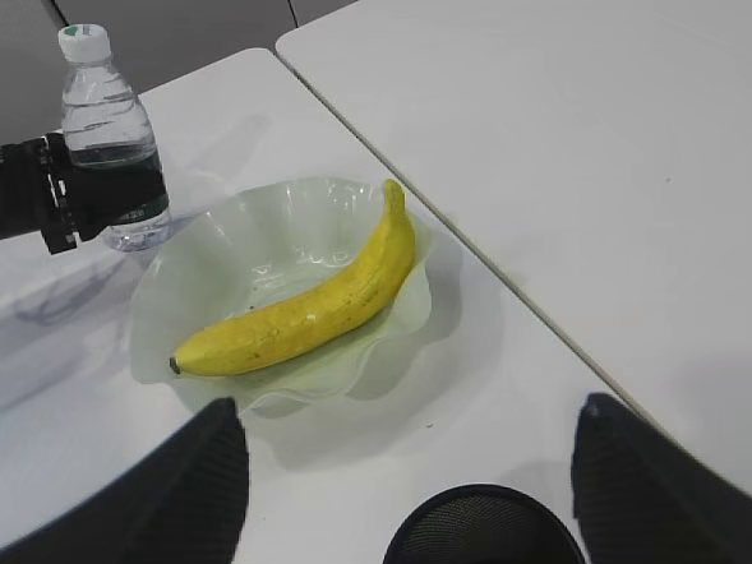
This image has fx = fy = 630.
Query: Give the horizontal offset in the image from the fingertips to the pen holder at x=487, y=555. Measure in inches.
Result: Right by 1.7 in.
Query: How much reach is still needed along the approach axis to get level with the pen holder at x=487, y=555, in inches?
Result: 5.2 in.
Query: How far vertically does the pen holder at x=487, y=555 sit from the gripper's forward line, in the gripper's own frame, in inches?
Result: Down by 7.3 in.
